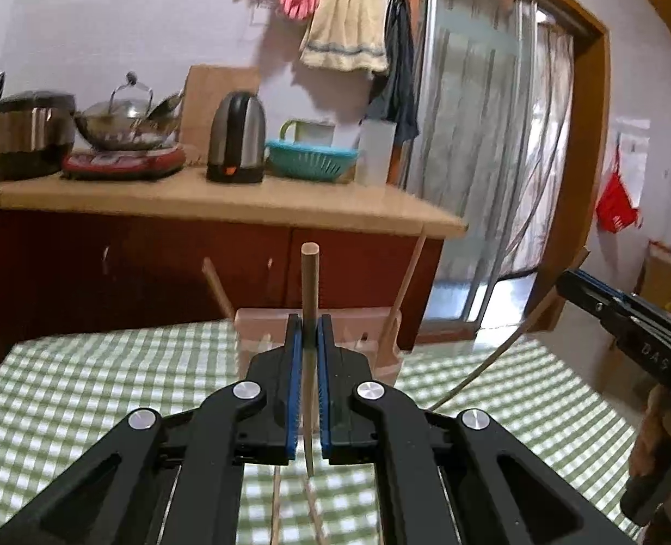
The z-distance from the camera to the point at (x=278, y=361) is 9.8 centimeters.
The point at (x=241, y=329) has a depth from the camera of 32.8 centimeters.
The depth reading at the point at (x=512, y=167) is 154.7 centimeters.
